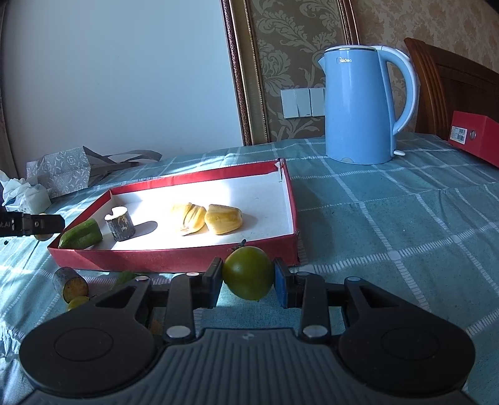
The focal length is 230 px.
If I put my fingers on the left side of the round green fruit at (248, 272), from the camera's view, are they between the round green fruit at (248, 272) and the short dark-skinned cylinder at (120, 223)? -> yes
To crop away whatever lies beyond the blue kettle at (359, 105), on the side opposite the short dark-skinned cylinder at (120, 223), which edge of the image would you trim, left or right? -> right
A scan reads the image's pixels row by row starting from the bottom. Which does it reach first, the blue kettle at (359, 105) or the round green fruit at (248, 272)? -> the round green fruit
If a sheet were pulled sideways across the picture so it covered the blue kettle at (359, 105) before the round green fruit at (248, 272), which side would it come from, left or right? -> right
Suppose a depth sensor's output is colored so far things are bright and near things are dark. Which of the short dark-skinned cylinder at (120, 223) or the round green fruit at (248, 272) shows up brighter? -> the short dark-skinned cylinder
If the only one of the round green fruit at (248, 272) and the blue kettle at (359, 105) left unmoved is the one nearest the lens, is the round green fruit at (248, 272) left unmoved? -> yes
